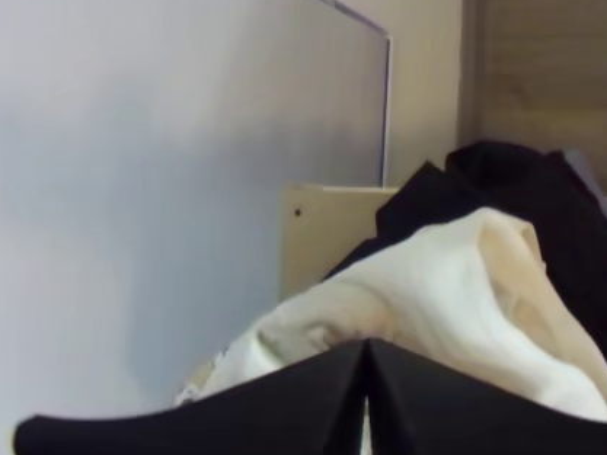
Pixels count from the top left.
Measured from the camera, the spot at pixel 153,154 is 51.9cm away.
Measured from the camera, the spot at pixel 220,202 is 59.7cm away.
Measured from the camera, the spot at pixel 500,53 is 120.5cm away.
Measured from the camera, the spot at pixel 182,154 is 54.7cm away.
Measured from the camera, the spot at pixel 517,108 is 118.1cm away.
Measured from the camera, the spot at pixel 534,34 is 114.4cm away.
